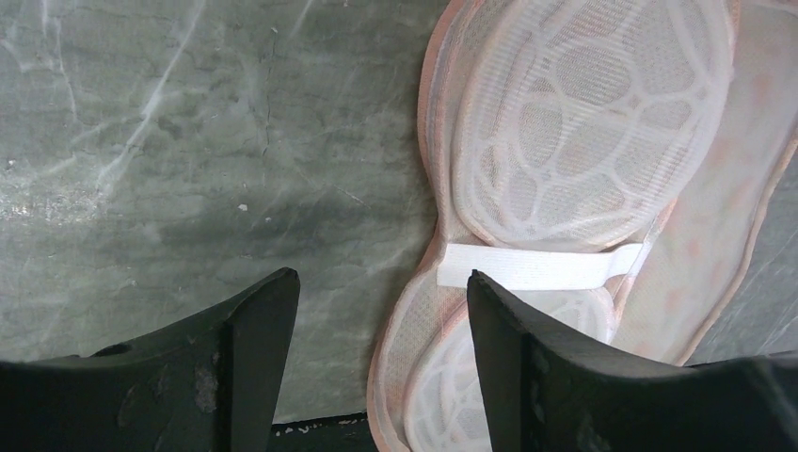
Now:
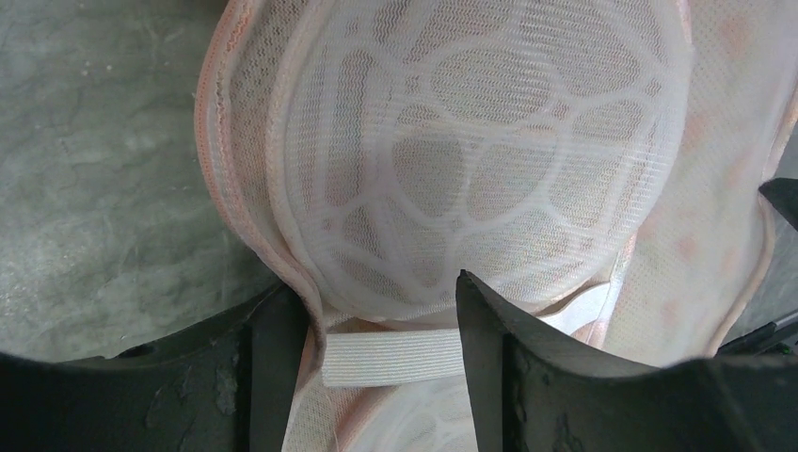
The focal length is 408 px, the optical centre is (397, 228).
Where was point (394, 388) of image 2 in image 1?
hidden
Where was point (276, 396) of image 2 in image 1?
on the gripper
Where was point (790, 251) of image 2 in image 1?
[754, 300]
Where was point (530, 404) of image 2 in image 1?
on the gripper
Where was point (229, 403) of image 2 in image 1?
on the gripper
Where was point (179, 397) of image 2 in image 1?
on the gripper
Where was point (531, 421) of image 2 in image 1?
on the gripper
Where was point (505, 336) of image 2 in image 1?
on the gripper
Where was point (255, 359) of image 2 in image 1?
on the gripper
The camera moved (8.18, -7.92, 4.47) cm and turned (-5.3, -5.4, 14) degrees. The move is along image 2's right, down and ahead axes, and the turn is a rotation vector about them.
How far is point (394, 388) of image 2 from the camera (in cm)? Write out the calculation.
Match in image 1: hidden, so can't triangulate
Depth by eye ≈ 18.4 cm
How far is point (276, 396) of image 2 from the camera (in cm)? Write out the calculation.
Match in image 1: it moves with the camera, so can't triangulate
Depth by eye ≈ 10.9 cm
